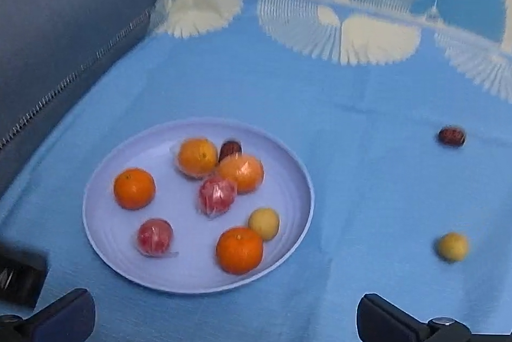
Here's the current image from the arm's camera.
distance the bare orange near (134, 189) and the small yellow fruit near (264, 223)
Round it. 12cm
How wide do my fingers need to spread to hold the bare orange near (134, 189)? Round it. 4cm
Hey, how wide's the wrapped red fruit near (154, 236)? Round it. 3cm
Estimate how far the loose yellow fruit near (452, 246) lies from the loose date near (452, 135) in the physical scene. Round it. 16cm
What is the distance between the camera and the small yellow fruit near (264, 223)? Round it. 32cm
